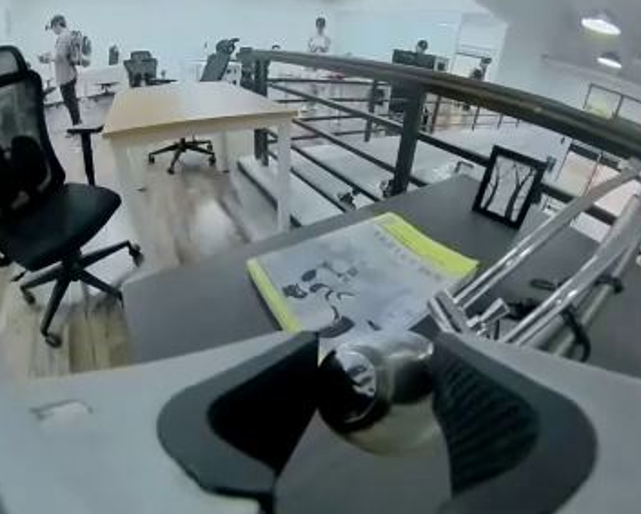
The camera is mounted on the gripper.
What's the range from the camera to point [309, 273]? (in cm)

34.2

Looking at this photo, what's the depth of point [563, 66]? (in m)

3.265

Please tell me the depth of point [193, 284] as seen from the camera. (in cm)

34.2

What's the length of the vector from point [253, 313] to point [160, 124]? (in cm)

90.7

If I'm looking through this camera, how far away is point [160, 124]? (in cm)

86.4

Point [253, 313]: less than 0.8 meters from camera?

yes

